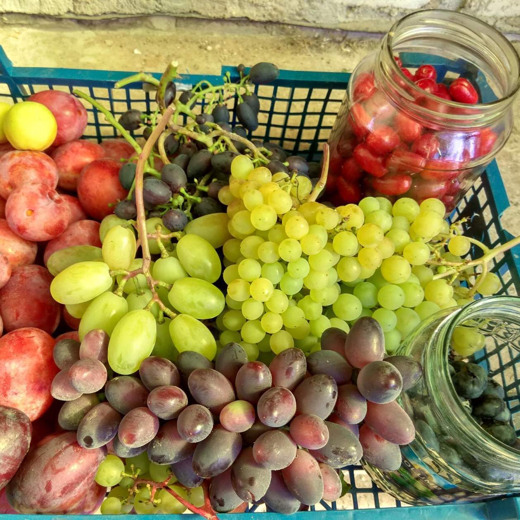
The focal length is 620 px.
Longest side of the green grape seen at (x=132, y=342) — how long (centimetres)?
It's about 3.6 cm long.
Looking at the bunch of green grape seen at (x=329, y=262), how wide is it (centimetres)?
Maybe 9.5 cm.
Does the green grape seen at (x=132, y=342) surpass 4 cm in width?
nope
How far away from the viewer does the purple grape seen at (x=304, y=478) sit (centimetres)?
Estimated at 28.5 cm.
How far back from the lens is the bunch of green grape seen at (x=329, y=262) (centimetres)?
Its depth is about 34.3 cm.
